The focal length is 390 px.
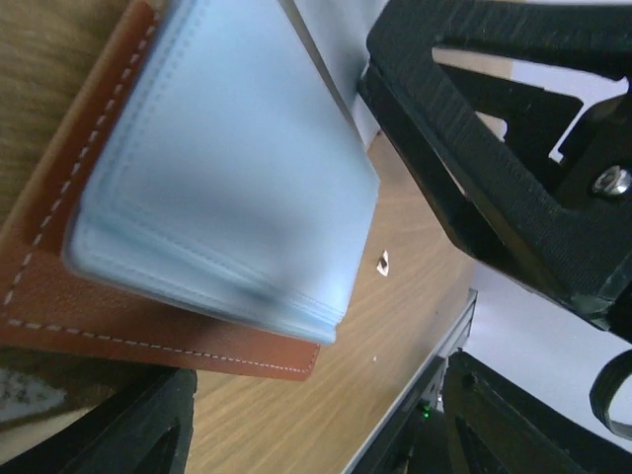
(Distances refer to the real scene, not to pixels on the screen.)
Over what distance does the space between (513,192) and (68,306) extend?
3.42 inches

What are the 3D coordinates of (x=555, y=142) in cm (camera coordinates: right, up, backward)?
(8.8, 3.6, -13.9)

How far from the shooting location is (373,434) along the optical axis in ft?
0.841

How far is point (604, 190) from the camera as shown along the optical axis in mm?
81

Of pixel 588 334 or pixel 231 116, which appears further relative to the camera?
pixel 588 334

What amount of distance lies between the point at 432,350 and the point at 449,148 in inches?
12.88

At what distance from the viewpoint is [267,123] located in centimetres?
7.6

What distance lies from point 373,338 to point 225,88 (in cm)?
18.0

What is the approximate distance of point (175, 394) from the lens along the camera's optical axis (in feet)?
0.282

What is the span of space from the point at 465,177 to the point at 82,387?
0.091 meters

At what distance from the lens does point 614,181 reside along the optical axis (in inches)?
3.19

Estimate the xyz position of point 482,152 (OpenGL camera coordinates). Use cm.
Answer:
(3.7, 2.0, -8.5)

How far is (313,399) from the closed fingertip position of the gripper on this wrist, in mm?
80

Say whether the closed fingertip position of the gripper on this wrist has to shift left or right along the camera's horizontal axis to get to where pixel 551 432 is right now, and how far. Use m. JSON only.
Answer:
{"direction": "right", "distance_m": 0.035}

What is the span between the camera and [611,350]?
19.01 inches

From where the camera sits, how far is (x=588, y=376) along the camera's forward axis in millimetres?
501

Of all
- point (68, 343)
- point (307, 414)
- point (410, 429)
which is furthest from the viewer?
point (410, 429)

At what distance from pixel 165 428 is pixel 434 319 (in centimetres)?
31.6

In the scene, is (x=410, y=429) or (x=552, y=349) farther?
(x=552, y=349)

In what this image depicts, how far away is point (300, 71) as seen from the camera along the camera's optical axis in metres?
0.082

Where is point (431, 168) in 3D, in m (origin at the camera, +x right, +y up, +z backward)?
(0.042, 0.026, -0.138)

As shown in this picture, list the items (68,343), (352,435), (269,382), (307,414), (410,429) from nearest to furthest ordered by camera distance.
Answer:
(68,343), (269,382), (307,414), (352,435), (410,429)

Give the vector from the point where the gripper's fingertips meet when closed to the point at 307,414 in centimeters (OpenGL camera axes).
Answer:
(-0.4, -4.0, -7.0)

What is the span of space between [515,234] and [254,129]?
0.195 ft

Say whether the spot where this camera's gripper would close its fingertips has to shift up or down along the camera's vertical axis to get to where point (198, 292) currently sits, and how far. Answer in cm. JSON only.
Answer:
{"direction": "up", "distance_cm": 2.5}

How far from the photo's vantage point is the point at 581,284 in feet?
0.254

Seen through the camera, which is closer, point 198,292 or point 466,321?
point 198,292
